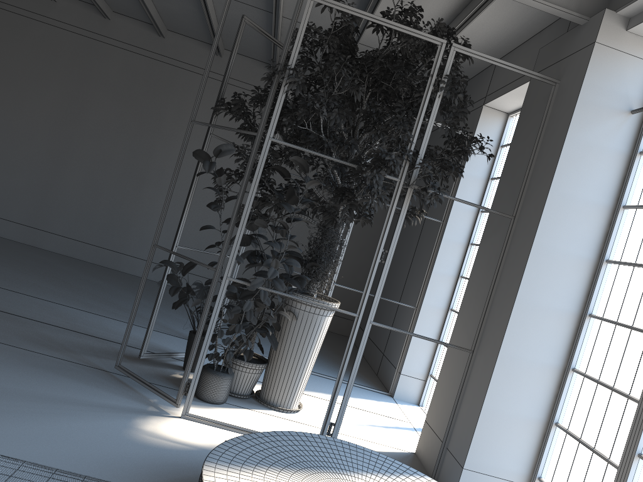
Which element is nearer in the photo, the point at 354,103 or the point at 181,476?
the point at 181,476

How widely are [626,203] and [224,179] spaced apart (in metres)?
3.02

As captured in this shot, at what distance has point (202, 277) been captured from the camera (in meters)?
10.0

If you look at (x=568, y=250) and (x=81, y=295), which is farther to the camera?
(x=81, y=295)

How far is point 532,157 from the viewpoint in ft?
14.7

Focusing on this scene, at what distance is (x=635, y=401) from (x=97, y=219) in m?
8.79

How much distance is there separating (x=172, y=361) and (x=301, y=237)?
16.0 feet

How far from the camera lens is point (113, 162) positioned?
9.80 meters

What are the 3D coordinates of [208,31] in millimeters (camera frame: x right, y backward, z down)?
(-1851, -9143, -3449)

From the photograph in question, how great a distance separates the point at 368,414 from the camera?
5.85m

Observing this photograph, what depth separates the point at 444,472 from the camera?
440cm

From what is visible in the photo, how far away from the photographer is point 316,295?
5.28 metres

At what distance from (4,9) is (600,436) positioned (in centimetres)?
1070

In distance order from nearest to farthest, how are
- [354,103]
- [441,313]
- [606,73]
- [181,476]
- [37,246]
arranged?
1. [181,476]
2. [606,73]
3. [354,103]
4. [441,313]
5. [37,246]

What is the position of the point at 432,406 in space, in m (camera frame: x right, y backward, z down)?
(1.01, -5.03, 1.49)

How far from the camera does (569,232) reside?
4.13 m

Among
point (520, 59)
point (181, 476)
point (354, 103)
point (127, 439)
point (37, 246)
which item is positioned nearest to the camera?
point (181, 476)

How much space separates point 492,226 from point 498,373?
1380mm

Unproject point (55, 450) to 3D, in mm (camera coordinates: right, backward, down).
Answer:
(-1556, -3257, 1225)

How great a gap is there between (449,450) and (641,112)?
2972 millimetres

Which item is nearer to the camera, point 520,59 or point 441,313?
point 520,59

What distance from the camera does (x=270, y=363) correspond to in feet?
17.0

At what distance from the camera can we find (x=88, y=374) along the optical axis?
459 cm
